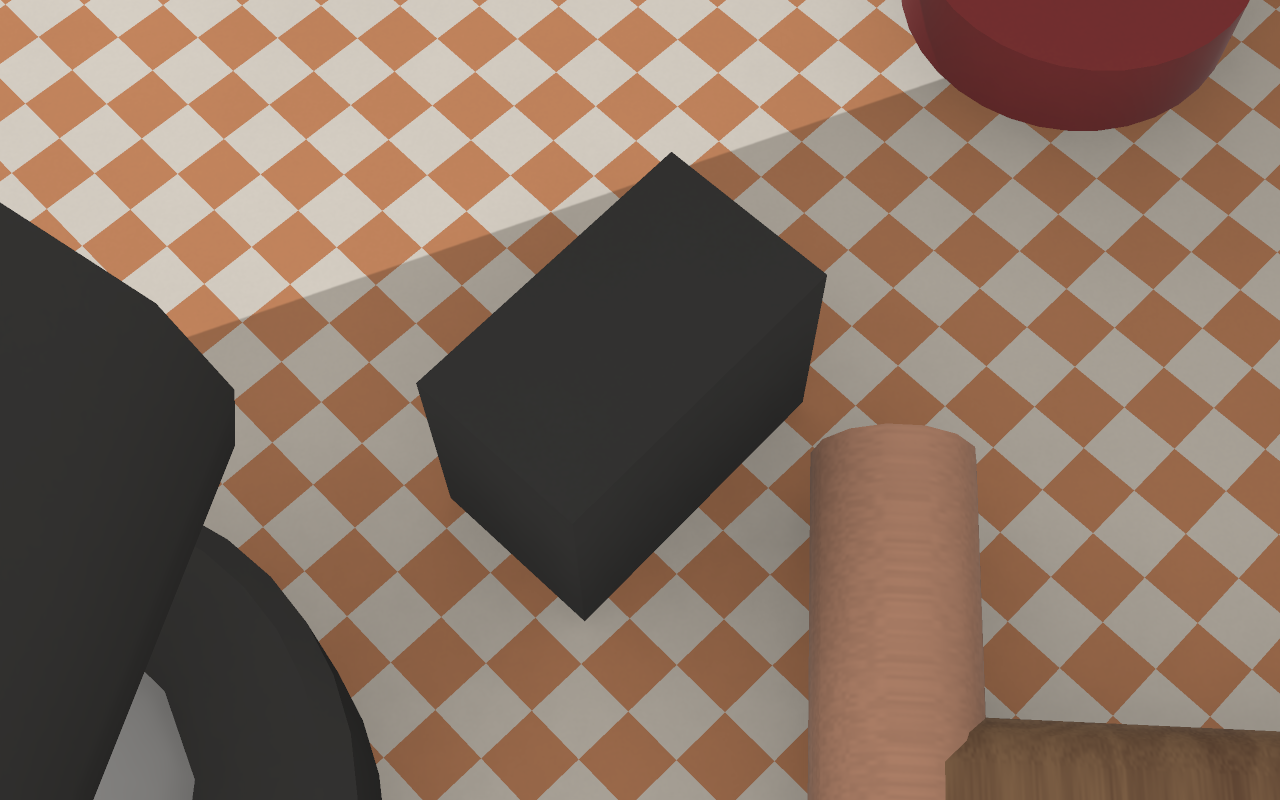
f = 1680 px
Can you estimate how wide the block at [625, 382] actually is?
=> 0.069 metres
